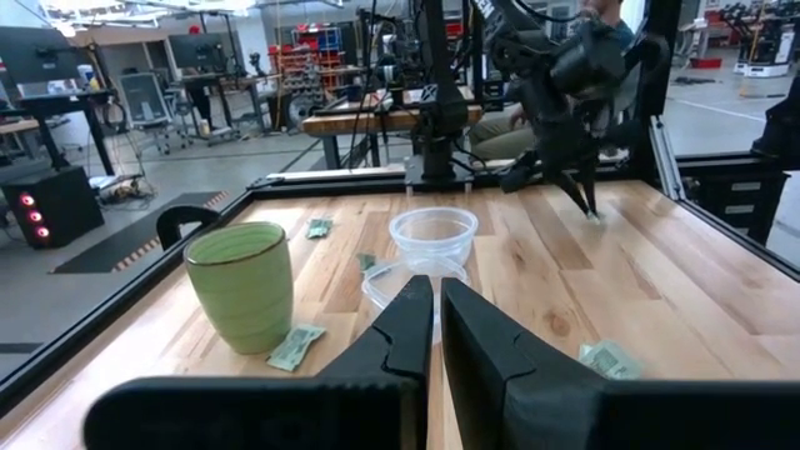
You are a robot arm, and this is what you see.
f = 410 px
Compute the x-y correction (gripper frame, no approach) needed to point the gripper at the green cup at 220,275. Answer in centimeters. The gripper should go 16.6 cm to the left and 9.9 cm down.
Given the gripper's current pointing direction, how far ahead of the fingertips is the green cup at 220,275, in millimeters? It's 211 mm.
